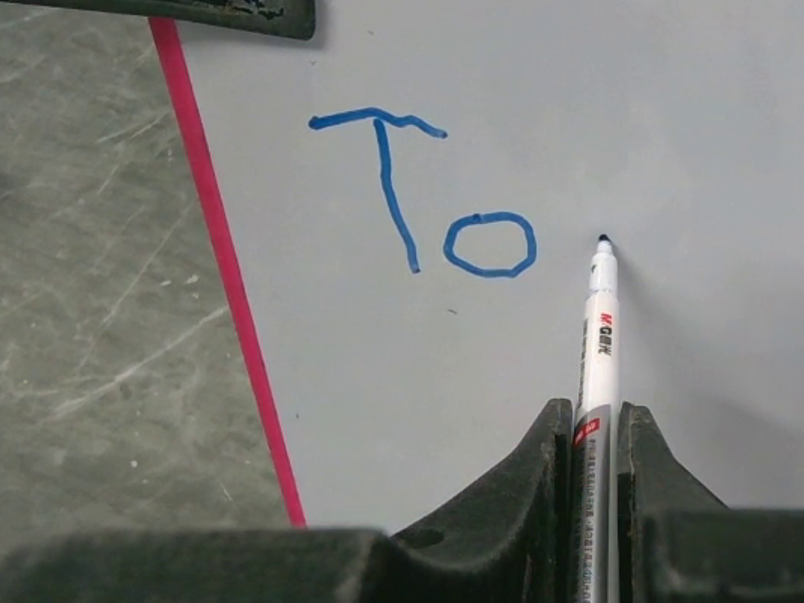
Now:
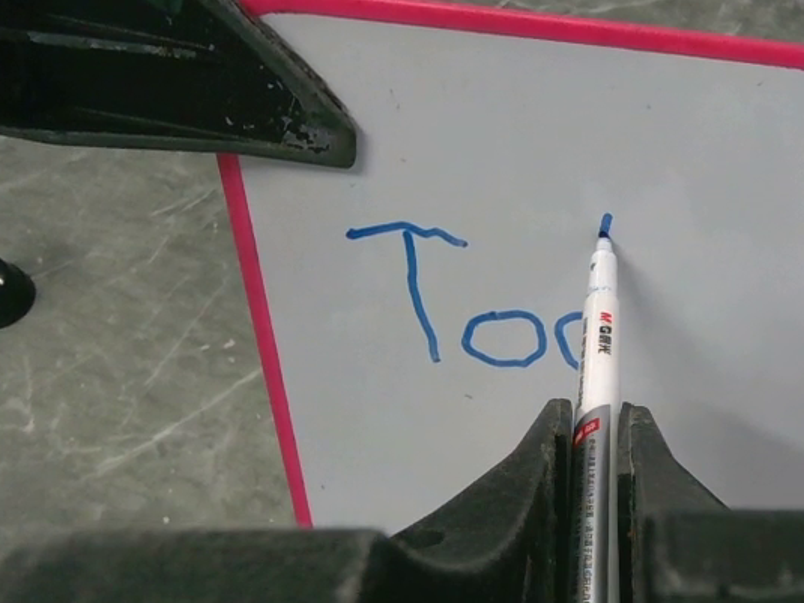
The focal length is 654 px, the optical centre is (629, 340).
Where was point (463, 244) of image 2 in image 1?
[442, 135]
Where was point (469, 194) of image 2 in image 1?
[447, 75]
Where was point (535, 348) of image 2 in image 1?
[524, 255]
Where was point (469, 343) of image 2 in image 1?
[452, 251]
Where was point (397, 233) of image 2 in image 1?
[367, 122]
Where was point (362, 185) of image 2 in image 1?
[325, 63]
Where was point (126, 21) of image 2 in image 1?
out of view
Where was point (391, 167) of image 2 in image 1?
[357, 41]
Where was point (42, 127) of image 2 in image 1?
out of view
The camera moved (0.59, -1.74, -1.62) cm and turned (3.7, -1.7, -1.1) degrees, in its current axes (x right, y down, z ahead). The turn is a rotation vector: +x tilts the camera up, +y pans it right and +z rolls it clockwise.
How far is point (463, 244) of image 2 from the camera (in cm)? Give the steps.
In image 1: (442, 135)
Lens distortion: small
With the camera's turn undone = (442, 135) rotated by (-3.7, 1.7, 1.1) degrees = (469, 179)
Shift in y = 179 - 244 = -65 px
Pixels from centre = 179 - 340 = -161 px
Depth = (focal length * move down - pixels from centre * move ahead) / shift = (654 * (-1.74) - (-161) * (-1.62)) / (-65) = (-1137.96 - 260.82) / (-65) = -1398.78 / (-65) = 21.5 cm
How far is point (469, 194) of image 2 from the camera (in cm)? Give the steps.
In image 1: (447, 75)
Lens distortion: small
With the camera's turn undone = (447, 75) rotated by (-3.7, 1.7, 1.1) degrees = (476, 122)
Shift in y = 122 - 194 = -72 px
Pixels from centre = 122 - 340 = -218 px
Depth = (focal length * move down - pixels from centre * move ahead) / shift = (654 * (-1.74) - (-218) * (-1.62)) / (-72) = (-1137.96 - 353.16) / (-72) = -1491.12 / (-72) = 20.7 cm
